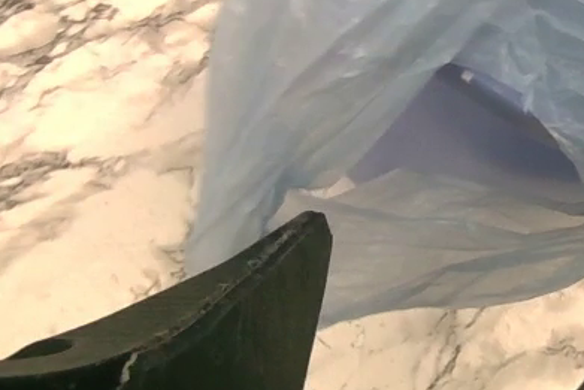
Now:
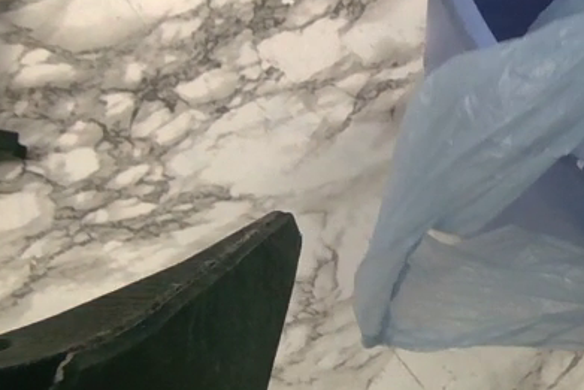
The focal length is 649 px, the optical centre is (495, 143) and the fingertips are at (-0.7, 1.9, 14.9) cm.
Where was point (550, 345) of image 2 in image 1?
[458, 302]
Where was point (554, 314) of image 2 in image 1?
[459, 264]
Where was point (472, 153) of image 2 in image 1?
[311, 75]
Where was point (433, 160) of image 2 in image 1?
[261, 91]
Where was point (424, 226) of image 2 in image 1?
[266, 182]
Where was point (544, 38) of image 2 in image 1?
out of view
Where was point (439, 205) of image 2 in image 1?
[278, 152]
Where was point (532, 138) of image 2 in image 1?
[396, 44]
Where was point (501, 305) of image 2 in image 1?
[393, 264]
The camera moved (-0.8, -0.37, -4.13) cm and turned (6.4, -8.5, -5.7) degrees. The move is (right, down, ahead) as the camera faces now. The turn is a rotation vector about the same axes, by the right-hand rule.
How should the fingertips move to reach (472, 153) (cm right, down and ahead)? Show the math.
Match in image 1: (311, 75)
Lens distortion: small
Corrected for the turn = (311, 75) rotated by (-6.4, 8.5, 5.7) degrees = (416, 136)
Shift in x = 416 - 472 = -56 px
Pixels from centre = 416 - 495 = -79 px
Depth = (focal length * move right - pixels from centre * move ahead) / shift = (649 * (-0.8) - (-79) * (-4.13)) / (-56) = (-519.2 - 326.27) / (-56) = -845.47 / (-56) = 15.1 cm
Right of the camera = (x - centre x) * depth / focal length = (472 - 495) * 15.1 / 649 = -0.5 cm
Down from the camera = (y - centre y) * depth / focal length = (153 - 143) * 15.1 / 649 = 0.2 cm
Offset = (right, down, depth) - fingertips = (-0.5, 0.2, 15.1) - (-0.7, 1.9, 14.9) = (0.2, -1.7, 0.2) cm
Between the fingers? maybe
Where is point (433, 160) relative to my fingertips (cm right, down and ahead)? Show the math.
Match in image 1: (261, 91)
Lens distortion: small
Corrected for the turn = (261, 91) rotated by (-6.4, 8.5, 5.7) degrees = (368, 147)
Shift in x = 368 - 433 = -65 px
Pixels from centre = 368 - 495 = -127 px
Depth = (focal length * move right - pixels from centre * move ahead) / shift = (649 * (-0.8) - (-127) * (-4.13)) / (-65) = (-519.2 - 524.51) / (-65) = -1043.71 / (-65) = 16.1 cm
Right of the camera = (x - centre x) * depth / focal length = (433 - 495) * 16.1 / 649 = -1.5 cm
Down from the camera = (y - centre y) * depth / focal length = (160 - 143) * 16.1 / 649 = 0.4 cm
Offset = (right, down, depth) - fingertips = (-1.5, 0.4, 16.1) - (-0.7, 1.9, 14.9) = (-0.8, -1.5, 1.2) cm
Between the fingers? no
